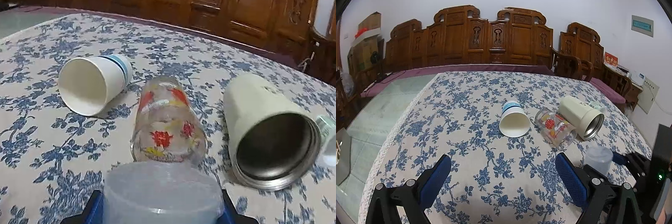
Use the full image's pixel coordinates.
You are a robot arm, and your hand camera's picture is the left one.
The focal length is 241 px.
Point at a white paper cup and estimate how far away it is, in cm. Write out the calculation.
Location: (92, 84)
Opposite edges: (92, 55), (99, 114)
Apparent size = √((99 - 92)² + (114 - 55)²) = 59 px
Physical size ≈ 6.7 cm
Depth = focal length × physical size / apparent size = 241 × 6.7 / 59 = 27.4 cm
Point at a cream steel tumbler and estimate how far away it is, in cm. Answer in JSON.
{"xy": [269, 131], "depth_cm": 23.7}
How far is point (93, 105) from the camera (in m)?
0.272
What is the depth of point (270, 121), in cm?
23.1
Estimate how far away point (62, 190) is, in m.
0.193
